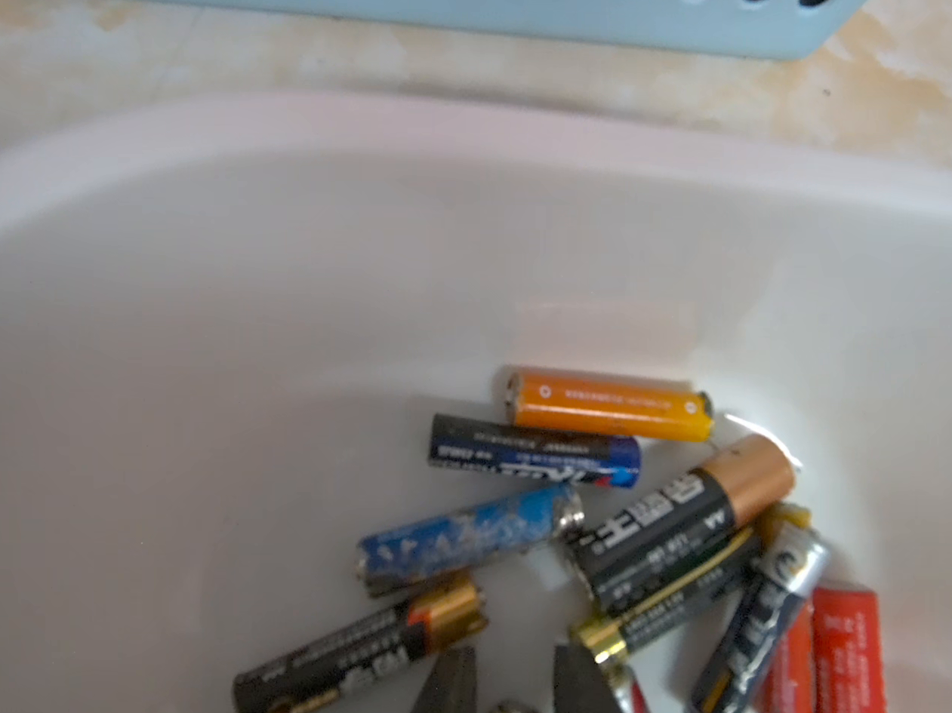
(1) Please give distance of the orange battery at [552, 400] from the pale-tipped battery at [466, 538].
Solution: 30mm.
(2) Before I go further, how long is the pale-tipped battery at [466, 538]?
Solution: 44mm.
